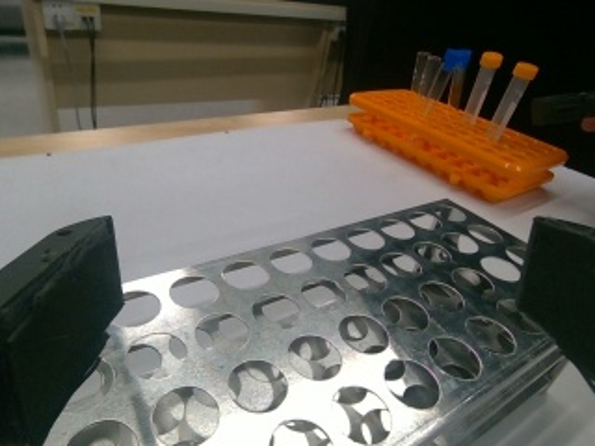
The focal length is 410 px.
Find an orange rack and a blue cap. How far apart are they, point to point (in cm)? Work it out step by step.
Orange rack: at (497, 170), depth ~ 40.2 cm
Blue cap: at (456, 58), depth ~ 42.9 cm
Gap across the image ~ 12.6 cm
Depth gap = 42.9 - 40.2 = 2.7 cm
Total distance = sqrt(gap across the image**2 + depth gap**2) = sqrt(12.6**2 + 2.7**2) = 12.9 cm
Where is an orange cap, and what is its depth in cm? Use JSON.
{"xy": [493, 58], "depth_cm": 44.0}
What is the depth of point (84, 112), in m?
1.513
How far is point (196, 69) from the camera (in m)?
1.650
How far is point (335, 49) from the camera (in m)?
1.840
